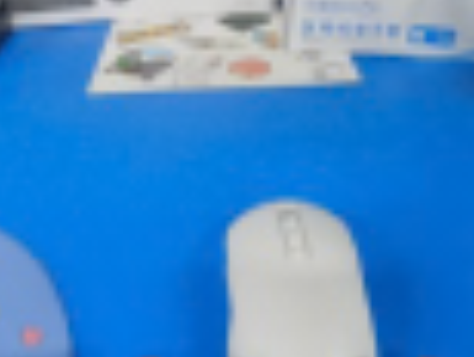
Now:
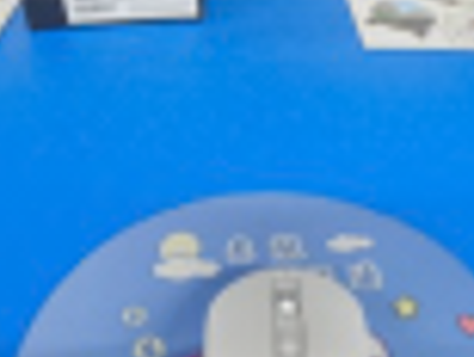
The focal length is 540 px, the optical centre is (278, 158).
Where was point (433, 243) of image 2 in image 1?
[39, 261]
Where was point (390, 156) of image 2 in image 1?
[52, 188]
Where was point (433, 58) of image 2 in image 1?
[149, 99]
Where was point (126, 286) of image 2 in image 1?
out of view
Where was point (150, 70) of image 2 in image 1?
out of view
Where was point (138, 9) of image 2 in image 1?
out of view
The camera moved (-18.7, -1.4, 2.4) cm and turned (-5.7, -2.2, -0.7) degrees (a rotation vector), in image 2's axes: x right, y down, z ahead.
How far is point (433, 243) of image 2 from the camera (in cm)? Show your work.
In image 1: (39, 261)
Lens distortion: too large to triangulate
Depth ≈ 24.3 cm
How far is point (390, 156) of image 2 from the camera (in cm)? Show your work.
In image 1: (52, 188)
Lens distortion: too large to triangulate
Depth ≈ 29.1 cm
